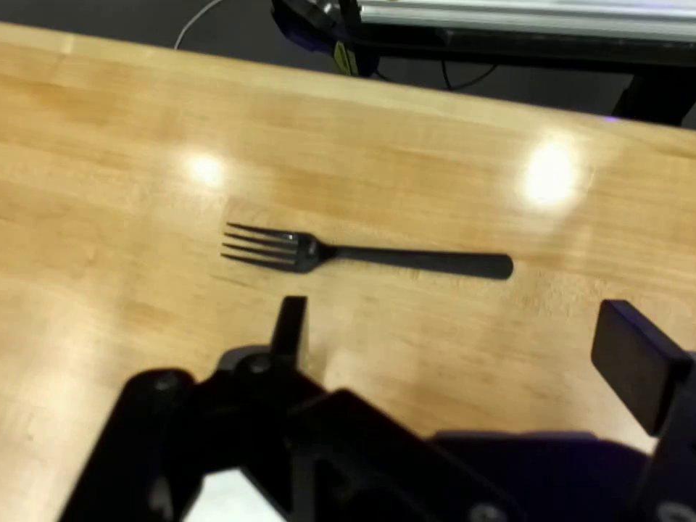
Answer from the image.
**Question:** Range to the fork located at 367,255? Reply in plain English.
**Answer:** The depth of the fork located at 367,255 is 11.9 inches.

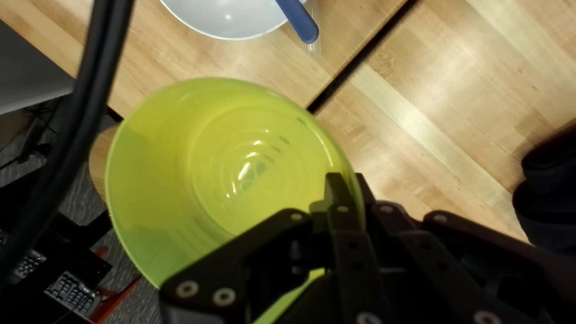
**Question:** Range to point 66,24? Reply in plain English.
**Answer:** The depth of point 66,24 is 16.8 inches.

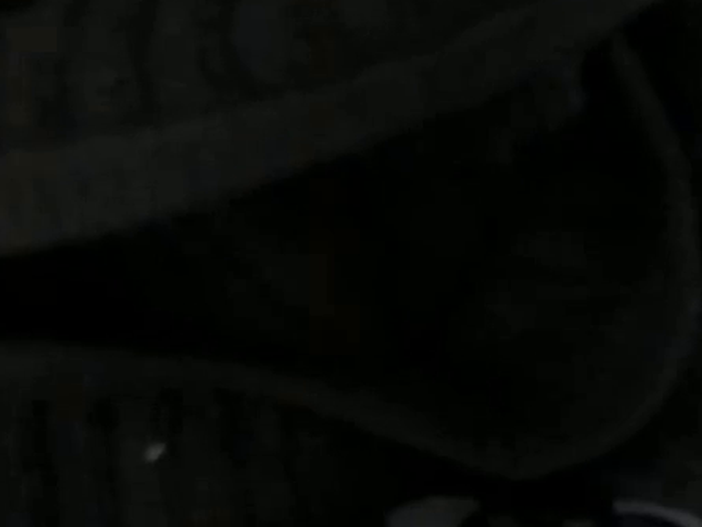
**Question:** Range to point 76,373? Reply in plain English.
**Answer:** The depth of point 76,373 is 4.7 inches.

